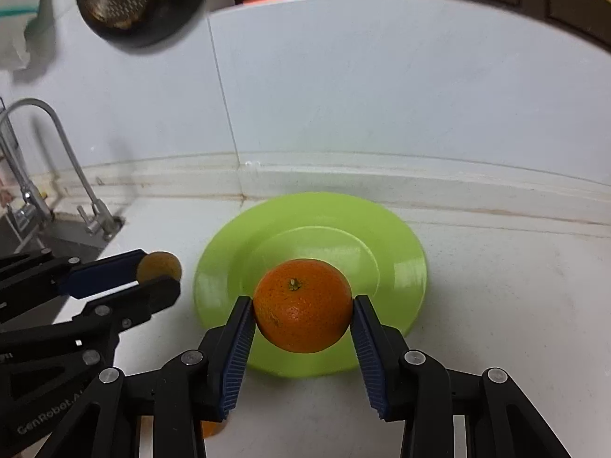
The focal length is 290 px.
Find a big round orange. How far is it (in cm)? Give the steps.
Pixel: (302, 299)
Opposite edges: (253, 305), (352, 305)
Size in the image = 352 - 253 = 99 px
True size ≈ 3.9 cm
Distance = focal length * true size / size in the image = 290 * 3.9 / 99 = 11.4 cm
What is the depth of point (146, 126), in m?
0.36
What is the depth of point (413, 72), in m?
0.25
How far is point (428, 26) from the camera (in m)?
0.21
